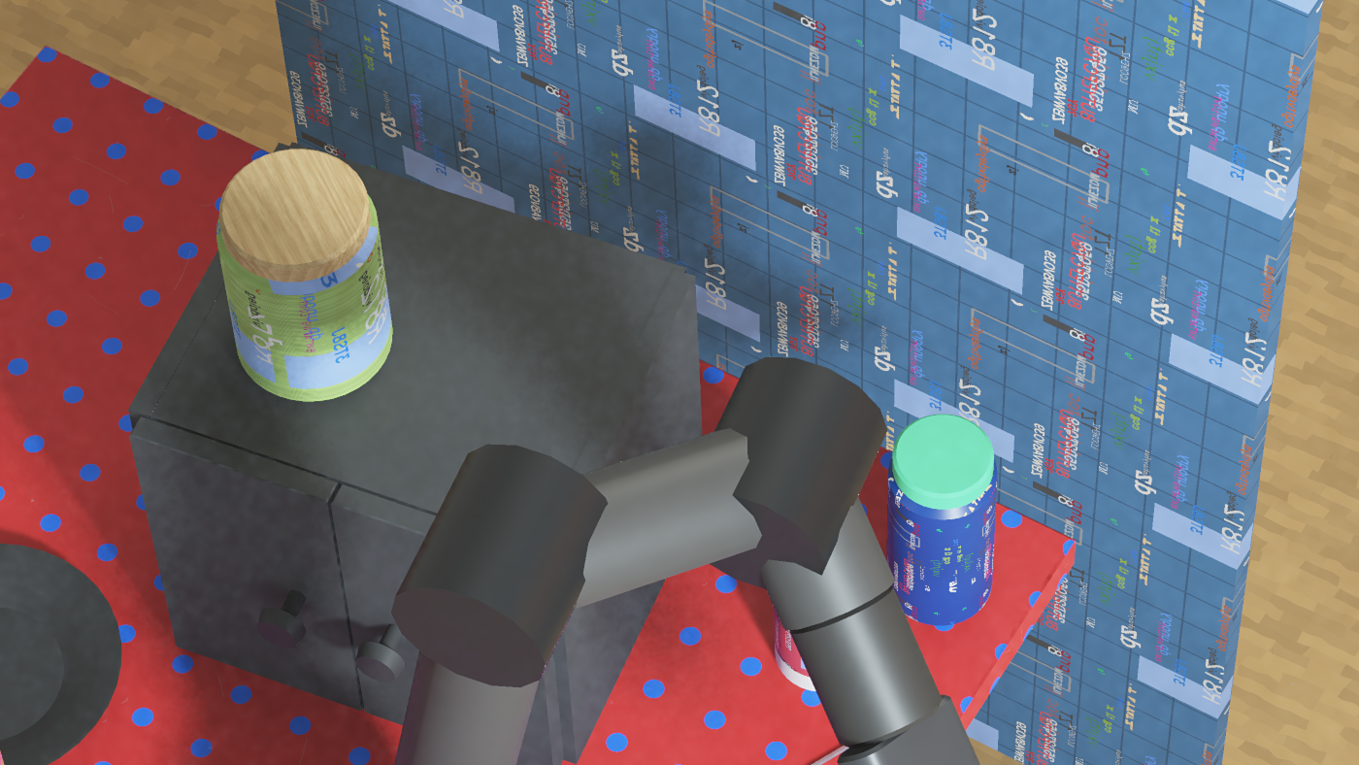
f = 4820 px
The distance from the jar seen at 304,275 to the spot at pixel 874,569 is 1.2 feet.
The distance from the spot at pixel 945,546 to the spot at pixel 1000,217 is 1.3 feet.
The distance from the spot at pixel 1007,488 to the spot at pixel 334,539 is 2.7 feet.
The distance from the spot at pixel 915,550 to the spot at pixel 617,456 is 0.7 feet.
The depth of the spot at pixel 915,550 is 8.9 feet.
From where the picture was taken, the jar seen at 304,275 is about 8.3 feet away.
